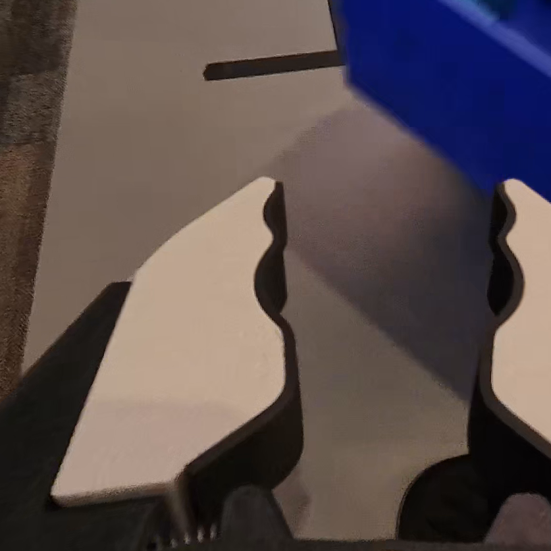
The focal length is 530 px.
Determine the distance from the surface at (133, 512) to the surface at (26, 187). Roughly 153.0 cm
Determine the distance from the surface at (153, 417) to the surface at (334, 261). Roughly 36.7 cm
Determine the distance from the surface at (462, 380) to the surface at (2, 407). Roughly 34.8 cm
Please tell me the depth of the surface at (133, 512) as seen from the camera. Roughly 6.7 cm
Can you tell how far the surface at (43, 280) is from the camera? Roughly 47.2 cm
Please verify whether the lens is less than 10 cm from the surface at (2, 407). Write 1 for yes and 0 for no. 1
